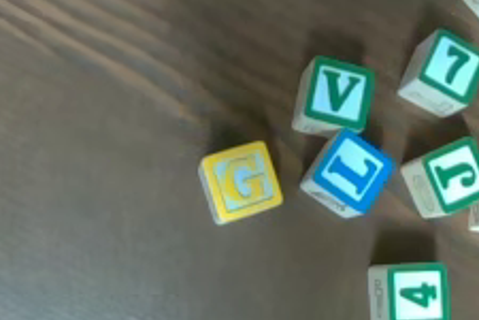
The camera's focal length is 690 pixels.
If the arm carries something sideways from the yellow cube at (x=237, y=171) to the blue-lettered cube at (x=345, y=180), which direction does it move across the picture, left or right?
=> Right.
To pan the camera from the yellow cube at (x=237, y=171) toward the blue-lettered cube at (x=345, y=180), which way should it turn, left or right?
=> Right.
